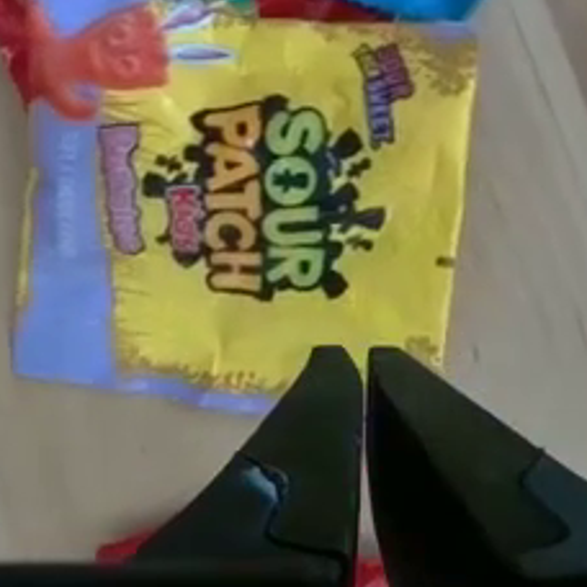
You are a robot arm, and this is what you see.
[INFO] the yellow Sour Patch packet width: 3.0 in
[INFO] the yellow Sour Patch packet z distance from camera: 5.8 in
